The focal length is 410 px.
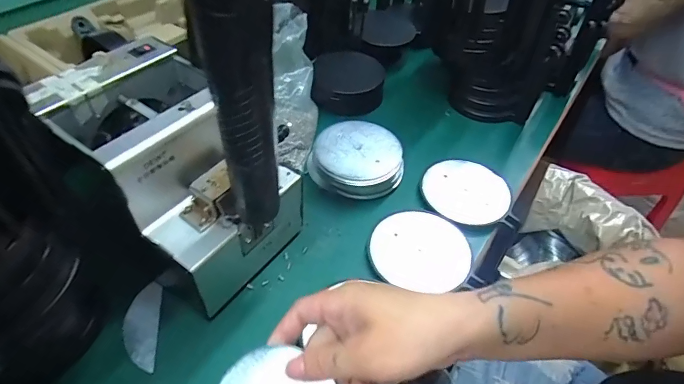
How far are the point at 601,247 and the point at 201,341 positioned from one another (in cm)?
60.2

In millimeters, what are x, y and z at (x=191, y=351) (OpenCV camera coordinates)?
(-121, 128, 333)

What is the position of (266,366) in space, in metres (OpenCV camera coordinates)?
(-0.053, 0.122, 0.291)

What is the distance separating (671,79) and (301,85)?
2.410 feet

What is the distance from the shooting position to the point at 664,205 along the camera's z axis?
1.017 meters

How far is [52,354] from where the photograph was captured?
0.305m

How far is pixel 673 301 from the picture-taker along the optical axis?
0.295 metres

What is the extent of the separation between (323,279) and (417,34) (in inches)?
16.93

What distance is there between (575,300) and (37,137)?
38.4cm

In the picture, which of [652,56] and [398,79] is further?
[652,56]

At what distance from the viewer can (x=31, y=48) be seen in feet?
1.422

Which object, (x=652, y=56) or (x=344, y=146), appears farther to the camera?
(x=652, y=56)

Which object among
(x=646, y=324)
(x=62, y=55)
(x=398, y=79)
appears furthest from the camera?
(x=398, y=79)

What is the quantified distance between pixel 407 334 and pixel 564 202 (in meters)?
0.550

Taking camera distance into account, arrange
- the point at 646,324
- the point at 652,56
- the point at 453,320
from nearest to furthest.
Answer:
1. the point at 453,320
2. the point at 646,324
3. the point at 652,56

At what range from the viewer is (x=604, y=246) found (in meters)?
0.642

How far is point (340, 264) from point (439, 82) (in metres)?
0.318

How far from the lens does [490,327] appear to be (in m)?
0.263

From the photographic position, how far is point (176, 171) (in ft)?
1.082

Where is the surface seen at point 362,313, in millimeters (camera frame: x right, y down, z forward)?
(13, 78, 264)

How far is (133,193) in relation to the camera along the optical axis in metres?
0.313

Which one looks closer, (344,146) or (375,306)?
(375,306)

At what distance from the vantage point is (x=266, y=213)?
1.013ft
